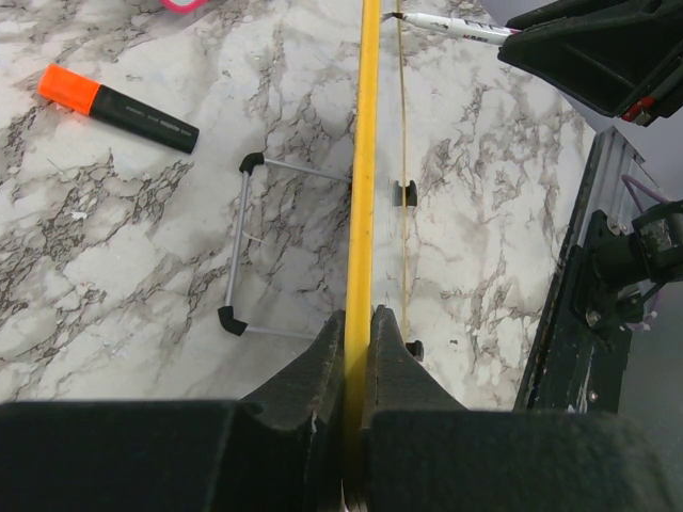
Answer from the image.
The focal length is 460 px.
1. If this photo were flipped left-to-right, on which side would the white marker seen at (456,27) appear, right or left?
left
2. If the white marker seen at (456,27) is to end up where the orange-capped black marker seen at (78,93) is now, must it go left or right in the camera view?
left
